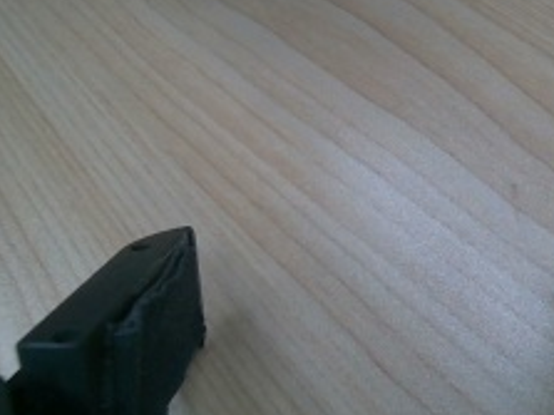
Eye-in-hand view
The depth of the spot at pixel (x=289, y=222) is 0.121 m.
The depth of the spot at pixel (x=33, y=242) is 0.126 m.
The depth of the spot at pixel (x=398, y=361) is 0.103 m.
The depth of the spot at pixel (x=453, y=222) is 0.116 m.
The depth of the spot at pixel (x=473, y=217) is 0.116 m.
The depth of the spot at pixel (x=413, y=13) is 0.146 m.
